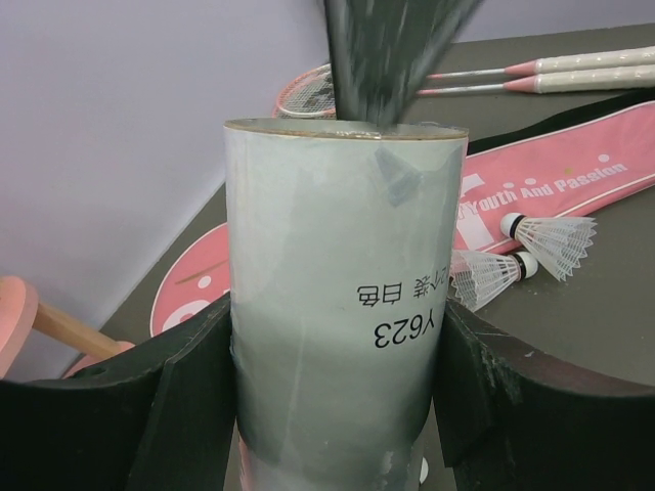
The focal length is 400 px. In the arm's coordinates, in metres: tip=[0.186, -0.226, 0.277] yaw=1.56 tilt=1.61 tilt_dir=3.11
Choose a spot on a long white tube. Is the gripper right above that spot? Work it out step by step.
Long white tube: pixel (333, 286)
Where the gripper would land: (467, 467)
Offset right in the image ≈ 0.022 m, ignoring height (the point only appears left of the landing spot because of the viewpoint)
Offset up in the image ≈ -0.037 m, ignoring height (the point only appears above the landing spot because of the viewpoint)
Image right, in the arm's axes = (cos(yaw), sin(yaw)) = (cos(1.56), sin(1.56)) = (0.011, 1.000)
Image up, in the arm's axes = (-sin(yaw), cos(yaw)) = (-1.000, 0.011)
Move = offset right × image right + offset up × image up = 0.022 × (0.011, 1.000) + (-0.037) × (-1.000, 0.011) = (0.037, 0.022) m
Target = tip + move = (0.186, -0.226) + (0.037, 0.022) = (0.223, -0.204) m
Length of the move = √(0.037² + 0.022²) = 0.043 m
Lined up (within 0.02 m)? 0.043 ≥ 0.02, so no
